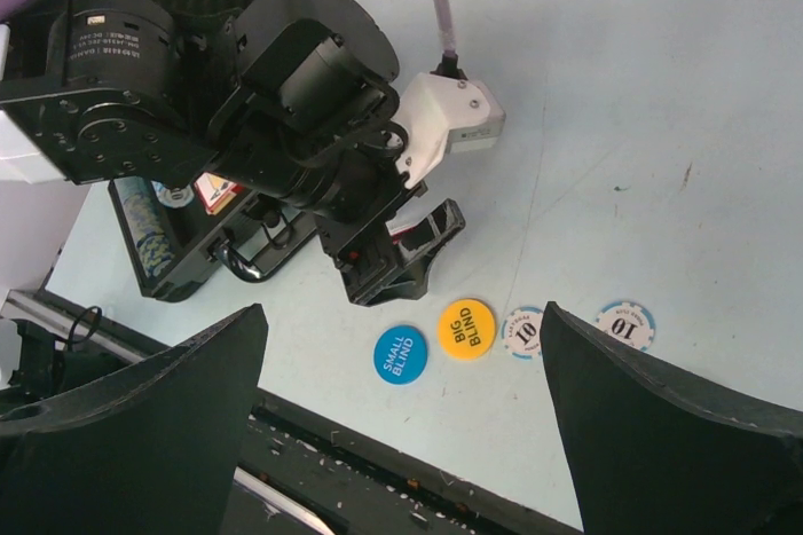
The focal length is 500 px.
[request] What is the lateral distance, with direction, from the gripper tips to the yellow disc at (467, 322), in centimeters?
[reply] Roughly 5 centimeters to the right.
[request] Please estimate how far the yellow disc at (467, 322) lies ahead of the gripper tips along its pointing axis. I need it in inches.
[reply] Close to 5 inches.
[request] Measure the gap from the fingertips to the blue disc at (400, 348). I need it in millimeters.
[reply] Distance is 286 millimeters.
